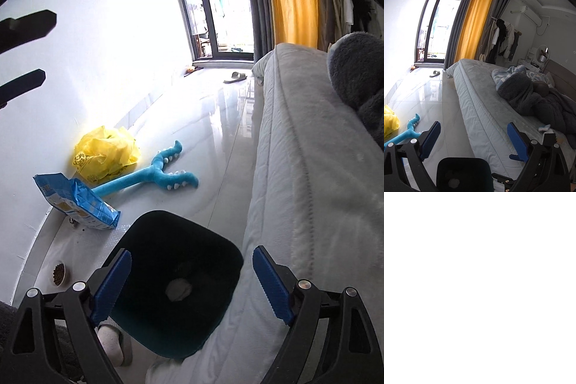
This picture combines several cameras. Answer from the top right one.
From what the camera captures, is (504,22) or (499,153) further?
(504,22)

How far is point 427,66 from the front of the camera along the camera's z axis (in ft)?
5.51

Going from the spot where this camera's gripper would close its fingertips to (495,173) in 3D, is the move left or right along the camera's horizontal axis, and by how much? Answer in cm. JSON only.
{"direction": "right", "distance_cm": 4.9}

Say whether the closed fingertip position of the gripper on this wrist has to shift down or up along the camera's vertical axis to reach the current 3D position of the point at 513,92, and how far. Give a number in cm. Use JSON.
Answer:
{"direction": "up", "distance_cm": 5.4}

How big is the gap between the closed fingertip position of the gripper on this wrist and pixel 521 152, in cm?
8.1

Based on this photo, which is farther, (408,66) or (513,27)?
(513,27)

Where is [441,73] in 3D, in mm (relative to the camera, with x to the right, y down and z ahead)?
(-734, -446, 1593)

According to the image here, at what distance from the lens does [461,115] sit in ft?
2.95

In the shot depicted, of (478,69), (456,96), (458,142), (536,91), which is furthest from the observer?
(456,96)

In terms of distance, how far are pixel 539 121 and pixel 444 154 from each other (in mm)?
665

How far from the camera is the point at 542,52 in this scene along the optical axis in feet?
6.27

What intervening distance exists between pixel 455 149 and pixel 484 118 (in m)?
0.41

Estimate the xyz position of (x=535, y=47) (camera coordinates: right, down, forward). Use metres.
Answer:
(1.685, -1.449, 2.077)

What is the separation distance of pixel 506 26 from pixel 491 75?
1.59 m

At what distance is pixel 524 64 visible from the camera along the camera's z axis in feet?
7.19

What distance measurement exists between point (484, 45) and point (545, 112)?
1567 mm

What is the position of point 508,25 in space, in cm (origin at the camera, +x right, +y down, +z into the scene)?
(65.5, -153.2, 145.5)

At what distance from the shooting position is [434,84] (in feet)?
3.97

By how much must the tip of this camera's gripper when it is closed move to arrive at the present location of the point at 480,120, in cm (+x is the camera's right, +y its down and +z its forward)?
(1.3, 7.7, 28.7)

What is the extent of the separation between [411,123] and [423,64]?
1.55m

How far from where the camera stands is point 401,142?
42.7 cm

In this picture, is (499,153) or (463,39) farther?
(463,39)

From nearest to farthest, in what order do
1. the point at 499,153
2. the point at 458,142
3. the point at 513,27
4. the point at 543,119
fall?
the point at 499,153, the point at 543,119, the point at 458,142, the point at 513,27

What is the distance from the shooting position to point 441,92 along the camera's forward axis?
44.22 inches

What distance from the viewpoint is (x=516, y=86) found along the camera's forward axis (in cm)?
41.6

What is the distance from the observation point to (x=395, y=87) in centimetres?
84.0

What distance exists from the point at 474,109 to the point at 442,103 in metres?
0.61
